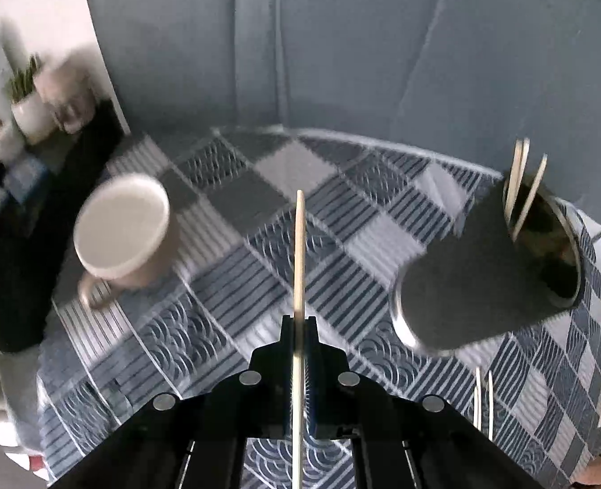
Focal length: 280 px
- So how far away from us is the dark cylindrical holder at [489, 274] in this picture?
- It's roughly 0.140 m from the lens.
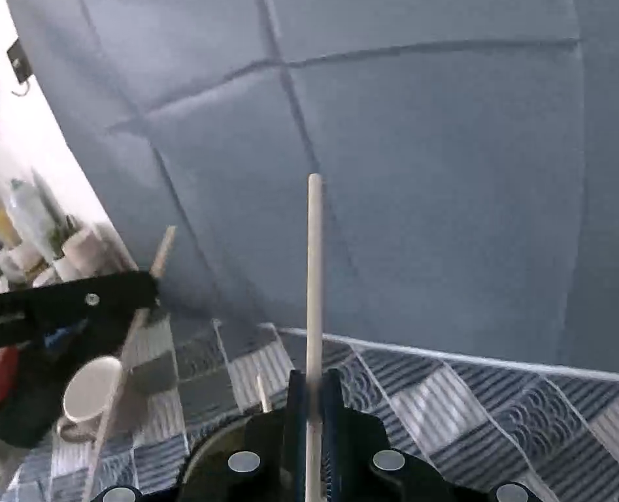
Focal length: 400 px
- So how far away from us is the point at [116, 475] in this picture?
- It's roughly 0.381 m from the lens.
